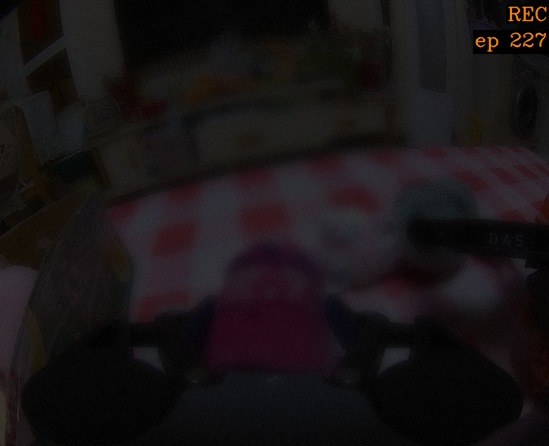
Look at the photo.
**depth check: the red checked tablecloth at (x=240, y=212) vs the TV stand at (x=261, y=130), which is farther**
the TV stand

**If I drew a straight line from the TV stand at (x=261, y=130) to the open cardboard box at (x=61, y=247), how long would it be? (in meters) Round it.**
1.06 meters

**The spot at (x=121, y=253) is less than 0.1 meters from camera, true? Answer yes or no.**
no

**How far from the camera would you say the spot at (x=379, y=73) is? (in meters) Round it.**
1.13 meters

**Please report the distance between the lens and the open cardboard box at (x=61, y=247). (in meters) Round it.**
0.11 meters

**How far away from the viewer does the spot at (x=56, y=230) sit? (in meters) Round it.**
0.18 meters

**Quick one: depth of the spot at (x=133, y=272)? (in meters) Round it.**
0.22 meters

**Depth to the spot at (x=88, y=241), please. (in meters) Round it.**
0.14 meters

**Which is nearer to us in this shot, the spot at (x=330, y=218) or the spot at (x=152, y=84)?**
the spot at (x=330, y=218)

